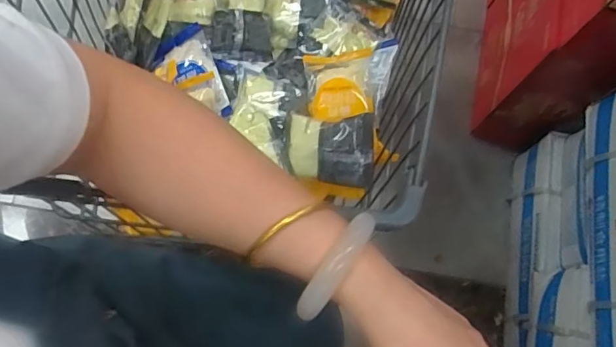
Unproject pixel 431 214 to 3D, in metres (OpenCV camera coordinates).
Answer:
(0.273, 0.090, 1.128)

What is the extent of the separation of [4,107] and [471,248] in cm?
98.9

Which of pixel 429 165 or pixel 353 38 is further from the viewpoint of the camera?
pixel 429 165

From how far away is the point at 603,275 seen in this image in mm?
719

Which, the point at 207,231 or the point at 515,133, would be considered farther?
the point at 515,133

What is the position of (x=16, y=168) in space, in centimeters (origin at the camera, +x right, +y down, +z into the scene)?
(-14.5, -0.2, 25.4)

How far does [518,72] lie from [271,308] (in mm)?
661

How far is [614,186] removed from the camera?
2.367 ft

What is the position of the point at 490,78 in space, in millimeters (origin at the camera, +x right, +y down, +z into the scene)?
(383, -199, 1074)

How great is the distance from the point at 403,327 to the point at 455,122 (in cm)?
93.5

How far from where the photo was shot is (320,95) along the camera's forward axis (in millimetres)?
539

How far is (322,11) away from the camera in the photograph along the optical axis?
1.891 ft

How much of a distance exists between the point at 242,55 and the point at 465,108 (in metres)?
0.709

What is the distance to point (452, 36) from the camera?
1.171 metres

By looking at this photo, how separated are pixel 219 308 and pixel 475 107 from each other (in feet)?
2.710

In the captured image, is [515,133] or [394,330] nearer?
[394,330]

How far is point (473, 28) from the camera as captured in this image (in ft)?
3.905

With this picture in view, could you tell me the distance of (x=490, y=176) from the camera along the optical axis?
110.2 centimetres

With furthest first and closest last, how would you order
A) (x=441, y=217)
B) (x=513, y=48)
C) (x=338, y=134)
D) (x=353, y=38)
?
1. (x=441, y=217)
2. (x=513, y=48)
3. (x=353, y=38)
4. (x=338, y=134)

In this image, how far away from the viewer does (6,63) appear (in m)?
0.232

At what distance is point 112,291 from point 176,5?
0.314 meters

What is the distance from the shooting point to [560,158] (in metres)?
0.951

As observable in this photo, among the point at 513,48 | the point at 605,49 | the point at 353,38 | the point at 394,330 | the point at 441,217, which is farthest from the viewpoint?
the point at 441,217
